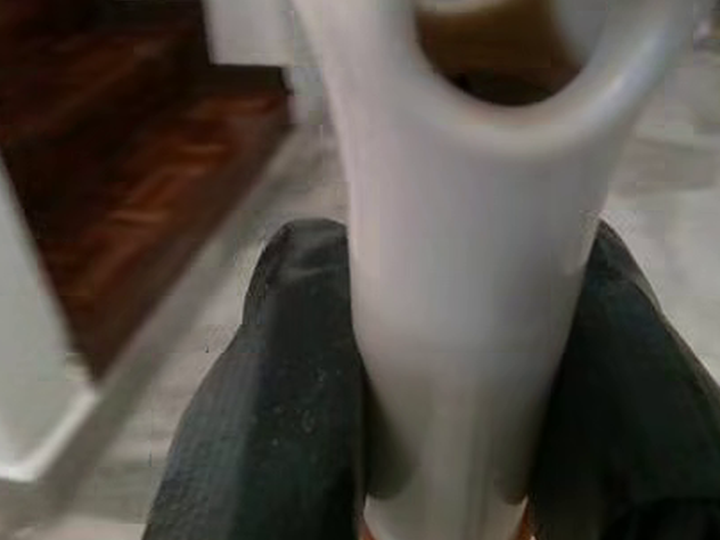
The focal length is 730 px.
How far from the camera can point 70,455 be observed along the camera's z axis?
39.55 inches

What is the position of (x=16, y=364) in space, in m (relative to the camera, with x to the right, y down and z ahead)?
(-0.419, 0.114, 0.914)

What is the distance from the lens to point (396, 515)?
8.1cm

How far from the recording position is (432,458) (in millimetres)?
73

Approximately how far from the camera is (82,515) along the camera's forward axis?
99.7cm

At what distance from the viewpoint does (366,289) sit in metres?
0.064

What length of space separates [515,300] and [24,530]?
108.5 centimetres

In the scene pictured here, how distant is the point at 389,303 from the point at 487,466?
0.077 feet

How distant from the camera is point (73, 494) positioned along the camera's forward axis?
3.355 ft

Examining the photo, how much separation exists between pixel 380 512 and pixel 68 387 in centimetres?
101.7

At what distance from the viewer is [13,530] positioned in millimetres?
992

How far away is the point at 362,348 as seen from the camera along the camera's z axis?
0.226ft

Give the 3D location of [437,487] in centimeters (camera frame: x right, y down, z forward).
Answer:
(0.8, 2.2, 7.7)

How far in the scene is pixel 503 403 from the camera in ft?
0.224

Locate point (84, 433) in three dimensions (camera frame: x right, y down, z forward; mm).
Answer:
(-376, 222, 1029)
